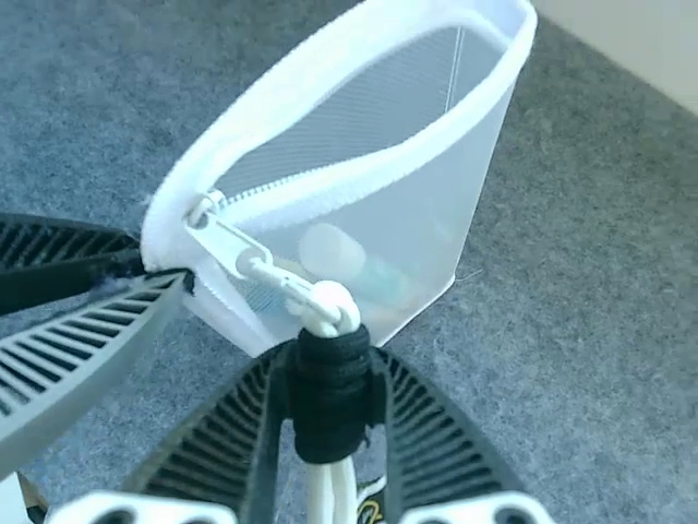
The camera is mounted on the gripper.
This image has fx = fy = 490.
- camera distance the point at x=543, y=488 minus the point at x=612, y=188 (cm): -8.4
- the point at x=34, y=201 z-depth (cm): 33.4
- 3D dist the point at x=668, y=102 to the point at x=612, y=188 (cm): 10.7
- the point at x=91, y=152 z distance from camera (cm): 35.1
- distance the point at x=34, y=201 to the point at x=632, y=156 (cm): 43.8
